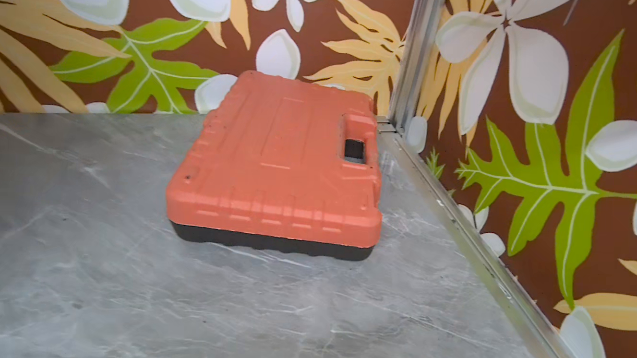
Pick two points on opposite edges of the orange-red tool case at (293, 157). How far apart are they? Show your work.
Actual span ≈ 18.3 cm
Edges: (193, 144), (379, 169)
Span in the image = √((379 - 193)² + (169 - 144)²) = 188 px
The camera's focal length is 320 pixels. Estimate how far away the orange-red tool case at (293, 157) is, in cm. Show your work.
Distance = focal length × actual span / span in the image = 320 × 18.3 / 188 = 31.1 cm
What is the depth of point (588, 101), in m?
0.311
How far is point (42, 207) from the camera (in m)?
0.296
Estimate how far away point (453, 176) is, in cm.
51.6
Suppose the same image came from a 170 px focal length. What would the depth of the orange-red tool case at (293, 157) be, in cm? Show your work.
Distance = focal length × actual span / span in the image = 170 × 18.3 / 188 = 16.5 cm
